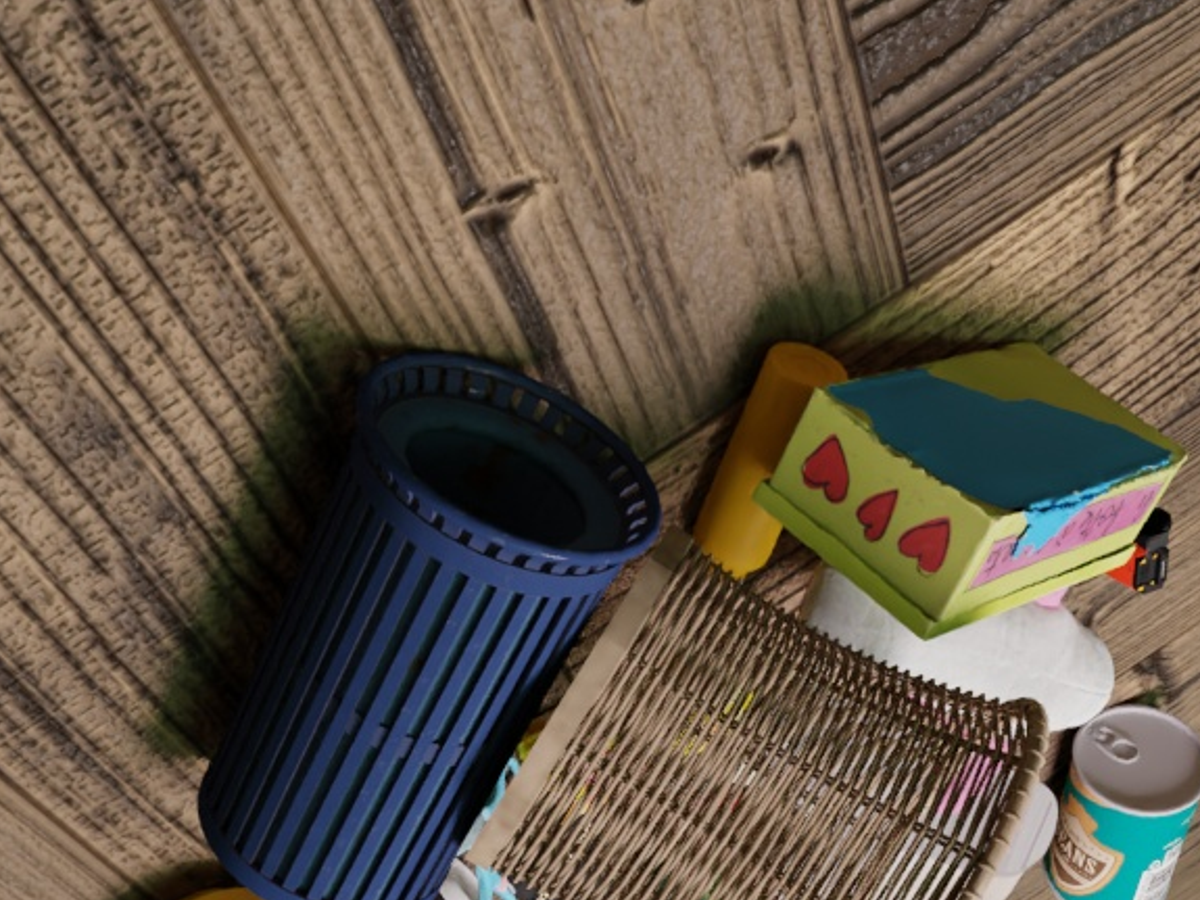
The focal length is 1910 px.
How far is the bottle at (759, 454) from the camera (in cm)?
98.6
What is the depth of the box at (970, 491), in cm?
97.3
